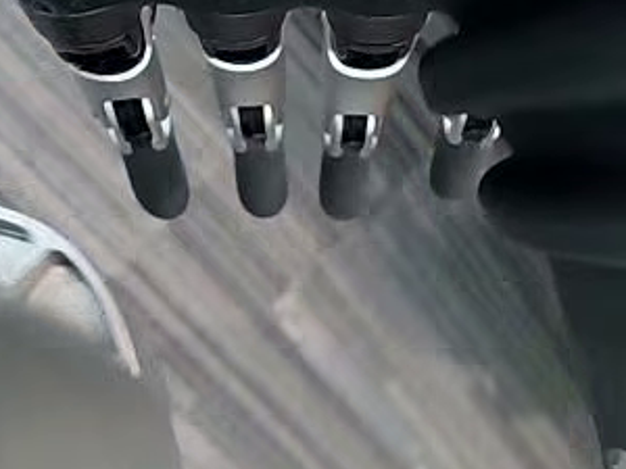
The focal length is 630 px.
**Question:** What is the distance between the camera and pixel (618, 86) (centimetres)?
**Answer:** 5.6 cm

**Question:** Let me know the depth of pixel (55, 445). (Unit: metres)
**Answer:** 0.111 m

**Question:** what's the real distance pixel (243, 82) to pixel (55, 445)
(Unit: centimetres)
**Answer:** 9.2 cm

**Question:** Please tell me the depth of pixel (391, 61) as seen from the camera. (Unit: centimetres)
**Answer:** 14.3 cm

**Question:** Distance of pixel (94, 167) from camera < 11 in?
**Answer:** No

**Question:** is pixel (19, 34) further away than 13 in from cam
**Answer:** Yes

